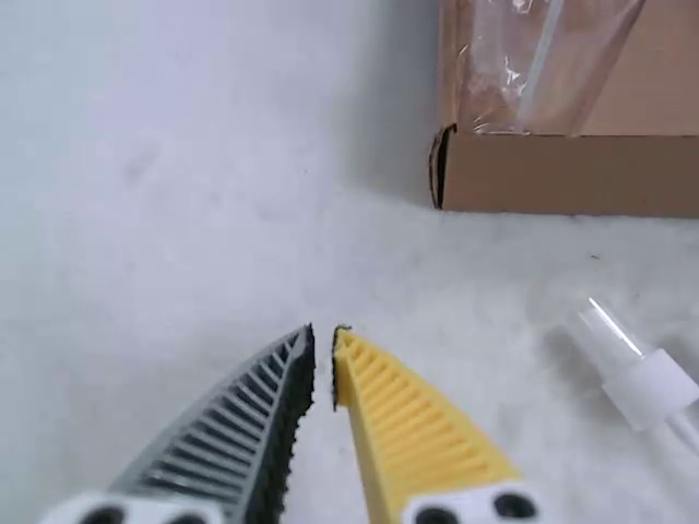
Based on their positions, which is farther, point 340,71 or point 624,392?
point 340,71

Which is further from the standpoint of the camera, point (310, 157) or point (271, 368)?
point (310, 157)

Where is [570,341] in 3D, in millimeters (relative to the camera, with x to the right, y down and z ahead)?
(75, 27, 169)

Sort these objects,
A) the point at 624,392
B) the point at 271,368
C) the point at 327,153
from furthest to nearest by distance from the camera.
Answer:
the point at 327,153 → the point at 624,392 → the point at 271,368

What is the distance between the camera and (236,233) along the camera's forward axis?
0.201 meters

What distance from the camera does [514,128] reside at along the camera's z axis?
0.486 feet

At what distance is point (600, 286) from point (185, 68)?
20.9 cm

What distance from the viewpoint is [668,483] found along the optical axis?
0.492ft

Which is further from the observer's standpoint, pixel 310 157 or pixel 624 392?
pixel 310 157

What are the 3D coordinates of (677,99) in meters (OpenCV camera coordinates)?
(0.136, -0.068, 0.206)

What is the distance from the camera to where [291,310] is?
185mm

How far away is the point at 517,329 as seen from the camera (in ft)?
0.568

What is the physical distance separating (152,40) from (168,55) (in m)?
0.015

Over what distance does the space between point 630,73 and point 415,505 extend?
212mm

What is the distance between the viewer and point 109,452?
173 mm

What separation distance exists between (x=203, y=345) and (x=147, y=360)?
0.070ft

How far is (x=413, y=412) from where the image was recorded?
0.337ft

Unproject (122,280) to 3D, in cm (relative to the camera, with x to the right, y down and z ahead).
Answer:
(-9.2, 0.7, 19.9)

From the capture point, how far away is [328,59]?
9.17 inches

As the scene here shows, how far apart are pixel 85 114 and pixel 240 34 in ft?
0.277

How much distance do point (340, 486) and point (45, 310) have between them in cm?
13.6

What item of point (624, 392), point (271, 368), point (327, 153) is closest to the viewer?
point (271, 368)

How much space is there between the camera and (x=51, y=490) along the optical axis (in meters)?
0.170
